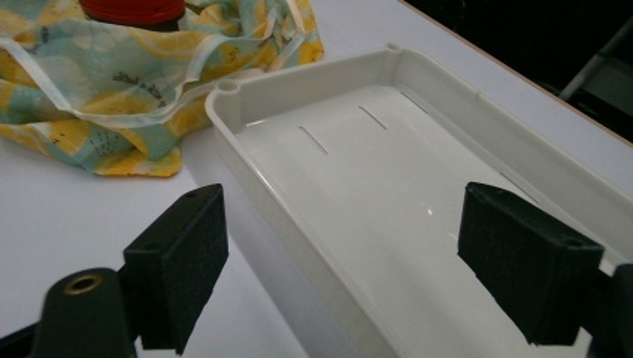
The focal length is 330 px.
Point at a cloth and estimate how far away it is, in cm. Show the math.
Location: (106, 85)
Edges: (161, 33), (161, 176)
Span in pixels = 176 - 33 = 143 px
True span: about 8.5 cm
Distance from the camera = focal length * true span / span in pixels = 330 * 8.5 / 143 = 19.6 cm
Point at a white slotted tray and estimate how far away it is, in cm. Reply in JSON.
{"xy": [359, 137], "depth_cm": 26.1}
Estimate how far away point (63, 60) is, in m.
0.185
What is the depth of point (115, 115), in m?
0.183
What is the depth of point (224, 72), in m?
0.226
